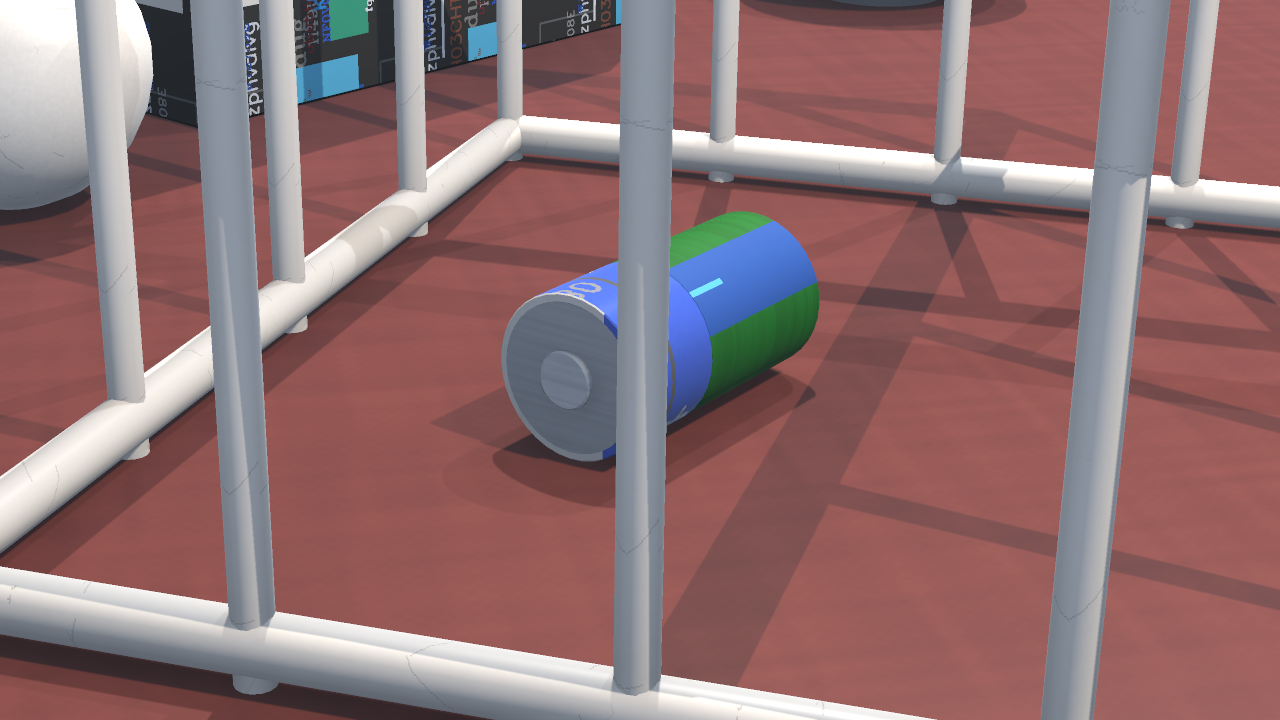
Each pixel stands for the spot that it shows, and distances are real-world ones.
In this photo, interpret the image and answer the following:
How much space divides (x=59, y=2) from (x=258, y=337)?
0.603 feet

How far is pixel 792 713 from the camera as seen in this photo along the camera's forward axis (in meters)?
0.23

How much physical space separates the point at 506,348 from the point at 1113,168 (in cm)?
13.4

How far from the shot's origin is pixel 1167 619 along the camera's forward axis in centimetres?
27.4

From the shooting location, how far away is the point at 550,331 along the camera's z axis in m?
0.31

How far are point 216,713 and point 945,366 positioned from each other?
15.1 centimetres

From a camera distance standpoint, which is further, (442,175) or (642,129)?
(442,175)

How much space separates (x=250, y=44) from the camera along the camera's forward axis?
0.49 meters

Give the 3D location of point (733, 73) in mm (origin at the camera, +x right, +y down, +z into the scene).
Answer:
(19, -59, 443)

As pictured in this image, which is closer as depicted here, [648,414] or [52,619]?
[648,414]

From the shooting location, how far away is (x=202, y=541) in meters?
0.29

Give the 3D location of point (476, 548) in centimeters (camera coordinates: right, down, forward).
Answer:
(-2.2, 2.6, 29.0)

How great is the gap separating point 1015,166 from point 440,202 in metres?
0.12

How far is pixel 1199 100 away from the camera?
1.366ft

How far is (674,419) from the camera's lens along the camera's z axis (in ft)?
1.05

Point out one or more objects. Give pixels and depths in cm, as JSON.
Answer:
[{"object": "battery", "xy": [713, 332], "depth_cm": 31.9}]

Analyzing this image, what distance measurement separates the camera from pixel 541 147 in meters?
0.46

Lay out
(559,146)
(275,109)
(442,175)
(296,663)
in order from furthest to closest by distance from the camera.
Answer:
(559,146) → (442,175) → (275,109) → (296,663)
